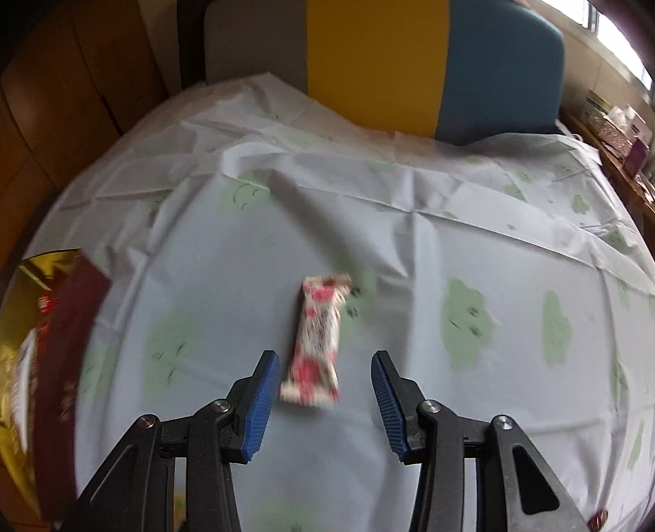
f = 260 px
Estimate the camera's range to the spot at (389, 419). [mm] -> about 80 mm
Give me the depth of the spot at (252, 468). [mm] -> about 113 mm
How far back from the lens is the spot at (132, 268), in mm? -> about 191 mm
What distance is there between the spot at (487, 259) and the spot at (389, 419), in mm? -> about 166 mm
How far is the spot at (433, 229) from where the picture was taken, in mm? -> about 200 mm
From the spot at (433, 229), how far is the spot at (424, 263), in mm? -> about 38 mm
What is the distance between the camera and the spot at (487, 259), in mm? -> about 186 mm
